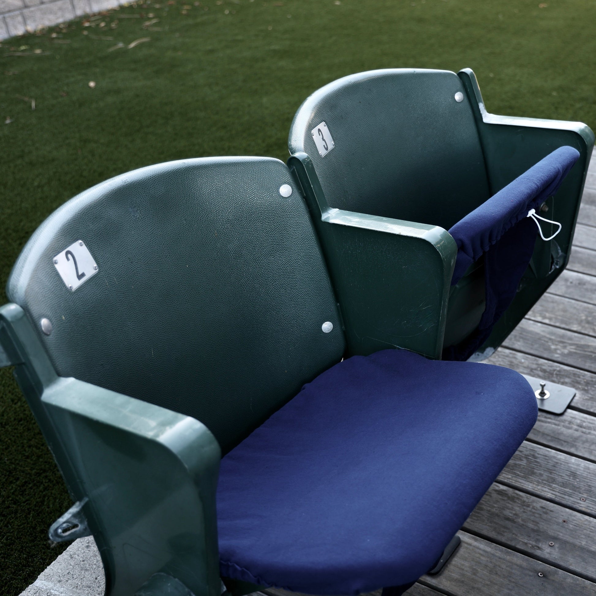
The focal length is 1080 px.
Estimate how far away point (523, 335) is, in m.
2.26
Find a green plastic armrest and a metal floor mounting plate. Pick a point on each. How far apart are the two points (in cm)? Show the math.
Green plastic armrest: pixel (510, 164), depth ~ 191.0 cm
Metal floor mounting plate: pixel (555, 395), depth ~ 204.9 cm
Offset across the image ~ 43.5 cm
Depth offset = 204.9 - 191.0 = 13.9 cm
Straight-line distance = sqrt(offset across the image**2 + depth offset**2) = sqrt(43.5**2 + 13.9**2) = 45.7 cm
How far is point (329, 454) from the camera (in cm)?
144.5
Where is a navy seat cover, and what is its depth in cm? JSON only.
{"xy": [505, 239], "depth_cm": 168.6}
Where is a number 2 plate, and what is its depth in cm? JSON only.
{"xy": [75, 265], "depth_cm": 133.9}
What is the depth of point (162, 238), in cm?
142.9
